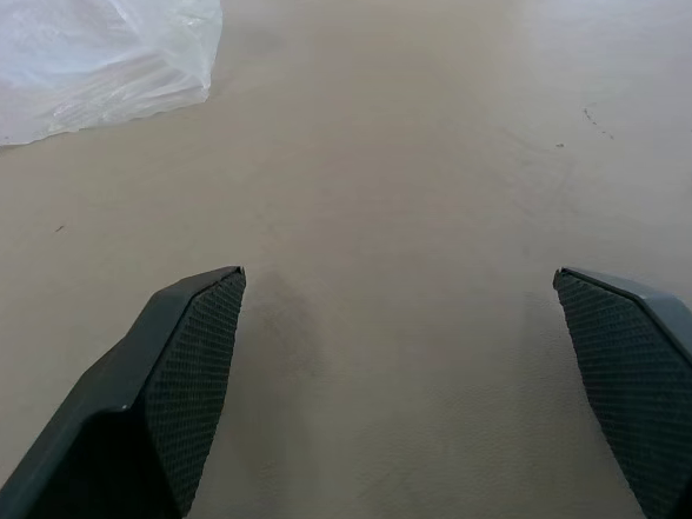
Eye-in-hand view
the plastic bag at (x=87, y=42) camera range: 16.4cm
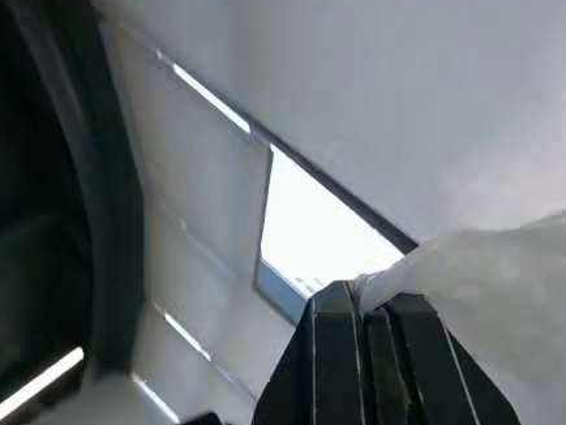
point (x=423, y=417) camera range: 6.3cm
